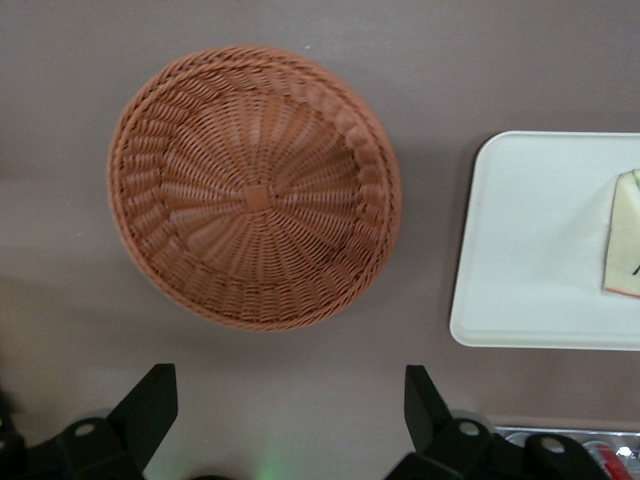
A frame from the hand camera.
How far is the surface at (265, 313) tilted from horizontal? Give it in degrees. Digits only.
52
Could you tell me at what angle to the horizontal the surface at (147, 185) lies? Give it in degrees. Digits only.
63
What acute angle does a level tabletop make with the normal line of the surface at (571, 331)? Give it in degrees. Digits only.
90
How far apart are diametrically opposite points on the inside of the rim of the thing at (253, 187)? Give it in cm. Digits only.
27.3
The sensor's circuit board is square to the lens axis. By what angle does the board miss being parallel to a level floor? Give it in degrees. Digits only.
22
